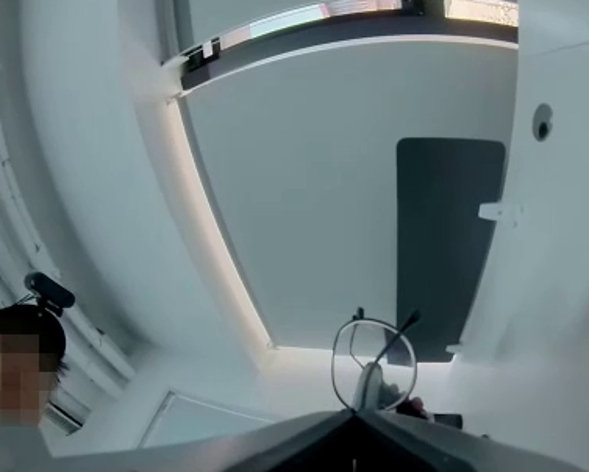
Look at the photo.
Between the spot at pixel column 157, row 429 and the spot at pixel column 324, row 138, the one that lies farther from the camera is the spot at pixel column 157, row 429.
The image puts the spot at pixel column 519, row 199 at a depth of 14 inches.
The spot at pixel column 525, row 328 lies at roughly 11 inches from the camera.
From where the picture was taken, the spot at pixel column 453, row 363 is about 27 inches away.
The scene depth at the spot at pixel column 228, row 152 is 34 inches.
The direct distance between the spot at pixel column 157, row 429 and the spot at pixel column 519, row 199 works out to 78 inches.
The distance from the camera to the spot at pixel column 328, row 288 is 39 inches.
